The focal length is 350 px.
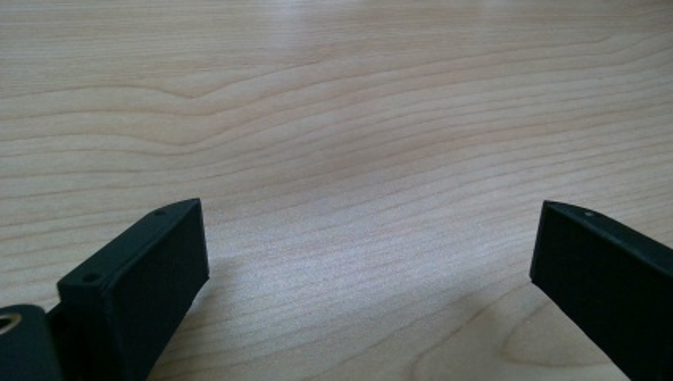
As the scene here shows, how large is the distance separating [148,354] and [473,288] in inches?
3.51

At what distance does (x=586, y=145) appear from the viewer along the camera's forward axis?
0.470 feet

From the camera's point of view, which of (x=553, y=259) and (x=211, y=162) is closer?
(x=553, y=259)

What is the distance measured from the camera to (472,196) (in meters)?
0.12

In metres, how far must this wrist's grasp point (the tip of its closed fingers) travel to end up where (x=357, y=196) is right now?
0.01

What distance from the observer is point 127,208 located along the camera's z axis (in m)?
0.11

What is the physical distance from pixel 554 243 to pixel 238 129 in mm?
110

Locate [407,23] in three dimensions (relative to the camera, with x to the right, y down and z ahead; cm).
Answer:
(3.7, -8.8, 18.0)

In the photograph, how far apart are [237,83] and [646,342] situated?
0.15 metres

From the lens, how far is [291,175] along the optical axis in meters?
0.12

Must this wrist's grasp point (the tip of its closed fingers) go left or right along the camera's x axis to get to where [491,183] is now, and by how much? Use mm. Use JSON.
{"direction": "right", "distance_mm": 48}

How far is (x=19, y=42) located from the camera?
15.1 centimetres

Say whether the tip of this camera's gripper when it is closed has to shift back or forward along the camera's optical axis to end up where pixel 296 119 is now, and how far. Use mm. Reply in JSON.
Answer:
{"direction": "forward", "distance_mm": 25}

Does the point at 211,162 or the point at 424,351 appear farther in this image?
the point at 211,162

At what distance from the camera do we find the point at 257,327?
0.10 m

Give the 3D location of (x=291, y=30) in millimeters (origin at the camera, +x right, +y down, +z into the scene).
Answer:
(-22, -79, 169)

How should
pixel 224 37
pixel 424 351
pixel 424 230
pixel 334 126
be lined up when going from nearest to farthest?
pixel 424 351
pixel 424 230
pixel 334 126
pixel 224 37

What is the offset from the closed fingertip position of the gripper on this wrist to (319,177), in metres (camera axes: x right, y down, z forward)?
(-0.016, -0.012, 0.011)

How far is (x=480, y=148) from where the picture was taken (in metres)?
0.14

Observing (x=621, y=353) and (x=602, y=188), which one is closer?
(x=621, y=353)

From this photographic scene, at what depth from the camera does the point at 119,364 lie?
0.06 meters

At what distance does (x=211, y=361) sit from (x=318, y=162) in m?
0.07

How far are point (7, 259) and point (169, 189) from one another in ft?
0.16

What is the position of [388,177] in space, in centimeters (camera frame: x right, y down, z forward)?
(1.9, -0.5, 12.7)

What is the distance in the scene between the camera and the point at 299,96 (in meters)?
0.15

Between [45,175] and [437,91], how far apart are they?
6.08 inches

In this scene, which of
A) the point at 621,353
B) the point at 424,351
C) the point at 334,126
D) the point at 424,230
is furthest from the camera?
the point at 334,126
